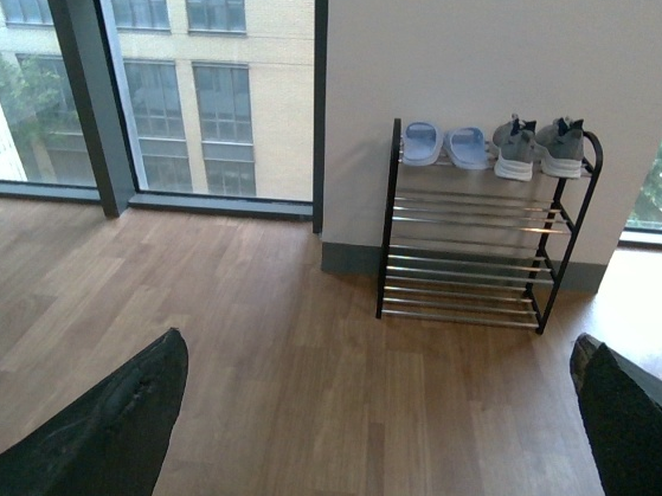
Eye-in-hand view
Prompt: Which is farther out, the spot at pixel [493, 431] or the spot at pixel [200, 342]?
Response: the spot at pixel [200, 342]

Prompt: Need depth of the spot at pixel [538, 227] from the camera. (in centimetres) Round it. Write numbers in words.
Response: one hundred twenty-nine centimetres

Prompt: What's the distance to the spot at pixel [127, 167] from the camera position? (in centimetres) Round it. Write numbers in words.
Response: one hundred eighty-three centimetres

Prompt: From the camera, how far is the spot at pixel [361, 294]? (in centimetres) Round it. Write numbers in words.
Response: one hundred forty-two centimetres

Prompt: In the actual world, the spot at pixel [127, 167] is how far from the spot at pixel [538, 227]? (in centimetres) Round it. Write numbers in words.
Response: one hundred forty-eight centimetres

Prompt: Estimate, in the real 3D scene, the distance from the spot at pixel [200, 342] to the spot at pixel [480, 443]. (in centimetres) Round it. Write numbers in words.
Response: seventy-three centimetres

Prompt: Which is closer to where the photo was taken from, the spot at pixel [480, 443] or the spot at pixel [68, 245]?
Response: the spot at pixel [480, 443]

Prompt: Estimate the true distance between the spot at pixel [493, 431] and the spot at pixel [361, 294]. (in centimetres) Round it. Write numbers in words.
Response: fifty-five centimetres

